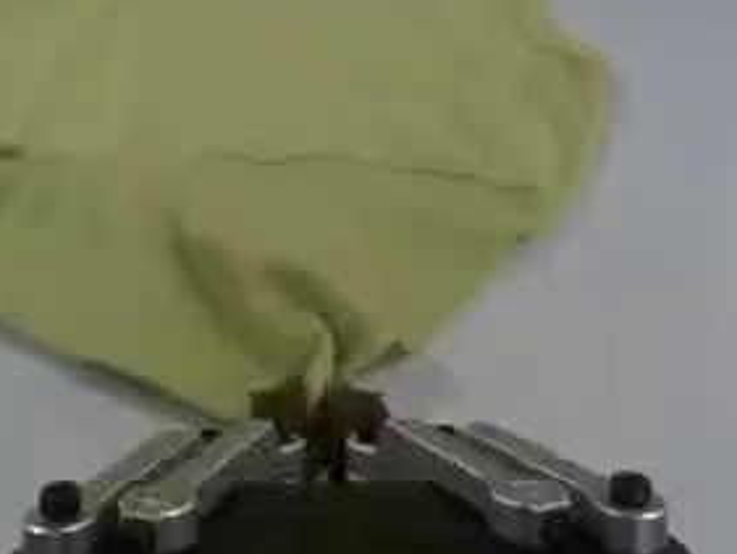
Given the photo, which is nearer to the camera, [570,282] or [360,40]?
[570,282]

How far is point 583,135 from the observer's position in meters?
0.352

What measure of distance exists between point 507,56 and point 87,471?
26.7cm

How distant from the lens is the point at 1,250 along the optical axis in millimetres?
265

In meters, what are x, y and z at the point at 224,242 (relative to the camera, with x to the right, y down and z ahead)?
(-0.045, -0.011, 0.270)

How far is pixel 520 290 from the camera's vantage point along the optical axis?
0.917 ft

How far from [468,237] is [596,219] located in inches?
2.05

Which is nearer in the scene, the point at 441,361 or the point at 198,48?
the point at 441,361

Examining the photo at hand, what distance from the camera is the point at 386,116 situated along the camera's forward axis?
1.136 feet

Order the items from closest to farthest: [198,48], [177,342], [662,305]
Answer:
1. [177,342]
2. [662,305]
3. [198,48]

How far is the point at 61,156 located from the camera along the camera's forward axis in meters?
0.306

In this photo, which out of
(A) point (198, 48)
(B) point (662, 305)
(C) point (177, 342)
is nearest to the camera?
(C) point (177, 342)

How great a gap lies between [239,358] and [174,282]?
0.036m

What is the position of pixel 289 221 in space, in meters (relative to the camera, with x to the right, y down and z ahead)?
(-0.026, -0.018, 0.284)

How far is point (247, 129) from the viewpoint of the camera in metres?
0.331

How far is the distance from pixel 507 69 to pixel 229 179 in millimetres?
151

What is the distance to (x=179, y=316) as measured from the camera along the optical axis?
25.3 cm

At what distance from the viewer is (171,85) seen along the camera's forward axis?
354 millimetres

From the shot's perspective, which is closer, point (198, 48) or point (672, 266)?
point (672, 266)

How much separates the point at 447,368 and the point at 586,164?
124 millimetres

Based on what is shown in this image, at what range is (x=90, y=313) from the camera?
0.250 m

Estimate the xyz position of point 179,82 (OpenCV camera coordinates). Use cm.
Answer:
(-8.0, -8.1, 35.6)

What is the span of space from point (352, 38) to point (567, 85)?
99mm
